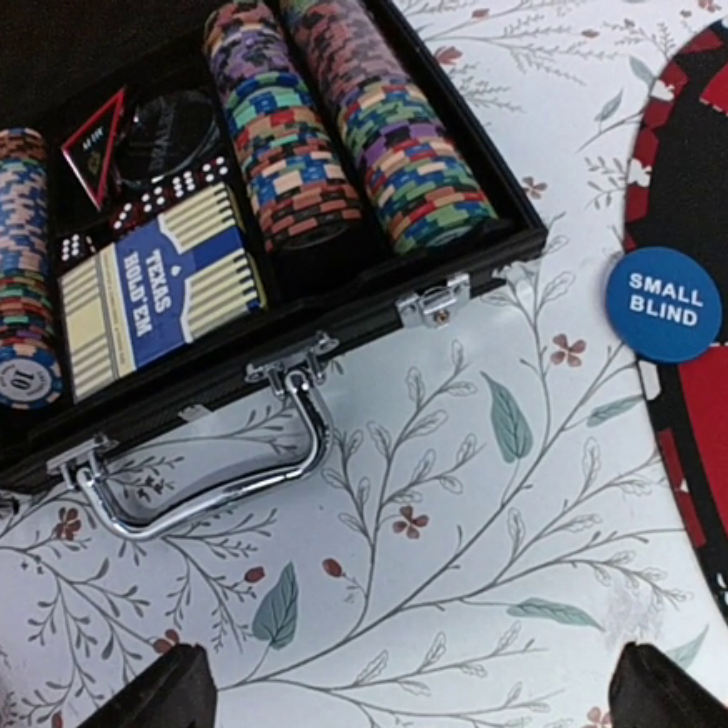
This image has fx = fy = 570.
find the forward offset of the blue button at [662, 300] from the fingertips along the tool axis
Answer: 139 mm
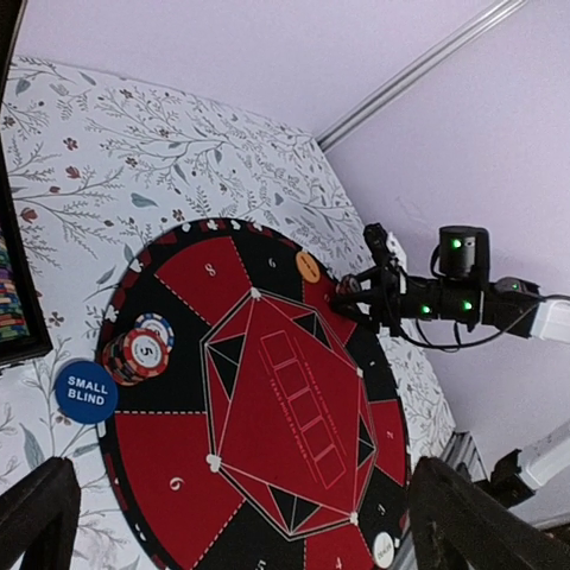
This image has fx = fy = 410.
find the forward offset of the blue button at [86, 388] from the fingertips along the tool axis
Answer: 153 mm
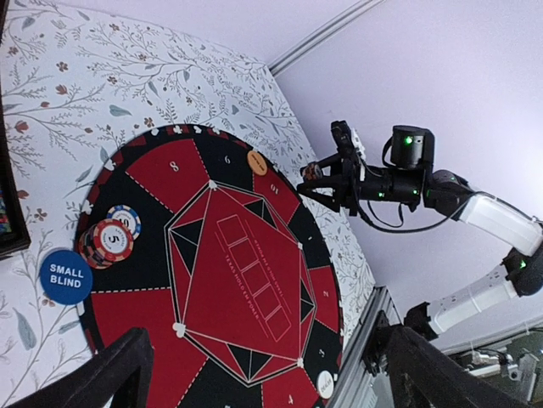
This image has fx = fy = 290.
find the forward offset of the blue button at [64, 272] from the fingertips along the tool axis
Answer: 92 mm
